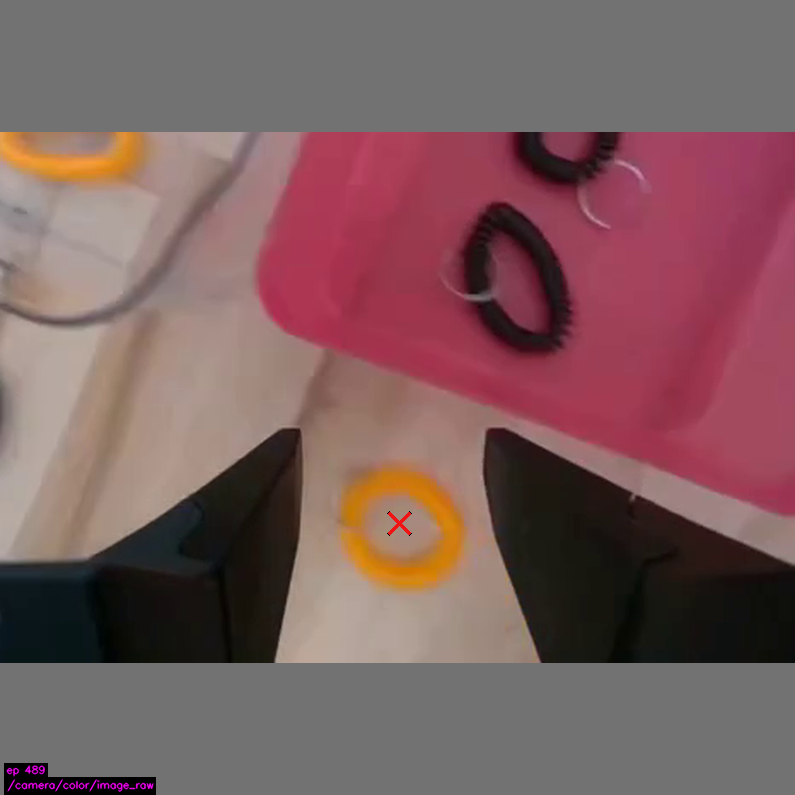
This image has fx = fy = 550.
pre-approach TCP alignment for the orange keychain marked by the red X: right: 0.5 inches and down: 3.6 inches
